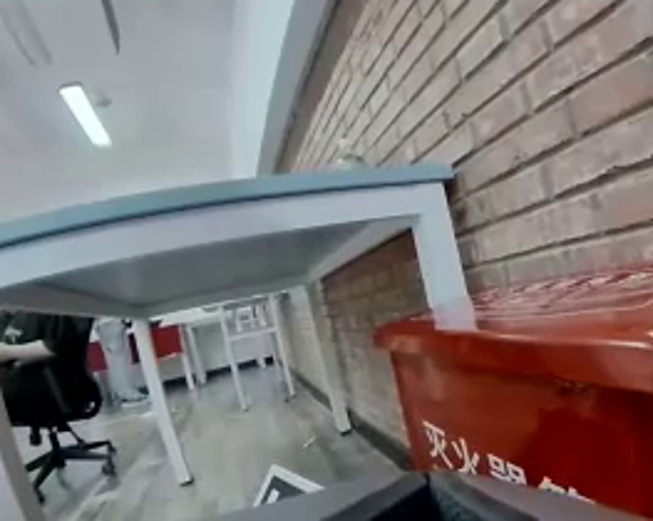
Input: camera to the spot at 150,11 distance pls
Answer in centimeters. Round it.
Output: around 277 cm
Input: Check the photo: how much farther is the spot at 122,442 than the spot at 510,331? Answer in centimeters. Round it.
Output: around 221 cm
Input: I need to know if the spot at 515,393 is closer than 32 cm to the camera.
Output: yes
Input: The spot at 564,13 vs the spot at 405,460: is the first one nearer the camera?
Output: yes
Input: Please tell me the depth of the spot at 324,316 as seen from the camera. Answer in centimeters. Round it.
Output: around 176 cm
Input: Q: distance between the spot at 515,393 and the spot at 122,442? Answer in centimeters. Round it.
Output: around 294 cm
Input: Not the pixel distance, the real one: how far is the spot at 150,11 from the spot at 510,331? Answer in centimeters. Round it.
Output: around 364 cm
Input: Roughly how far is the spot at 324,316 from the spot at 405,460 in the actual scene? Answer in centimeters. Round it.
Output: around 82 cm
